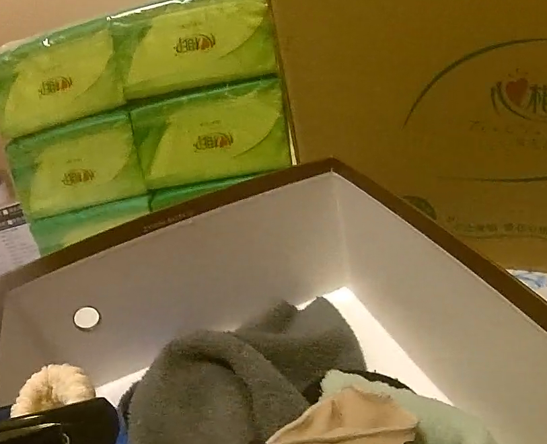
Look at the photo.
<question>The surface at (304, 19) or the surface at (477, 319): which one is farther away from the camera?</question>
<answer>The surface at (304, 19).</answer>
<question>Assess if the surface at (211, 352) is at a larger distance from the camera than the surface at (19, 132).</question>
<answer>No.</answer>
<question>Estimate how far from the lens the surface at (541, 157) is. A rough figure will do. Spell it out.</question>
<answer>Thirty-three centimetres.</answer>
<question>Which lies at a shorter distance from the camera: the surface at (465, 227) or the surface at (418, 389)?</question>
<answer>The surface at (418, 389).</answer>
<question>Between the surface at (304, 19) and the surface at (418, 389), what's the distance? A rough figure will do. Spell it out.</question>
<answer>Twenty-eight centimetres.</answer>
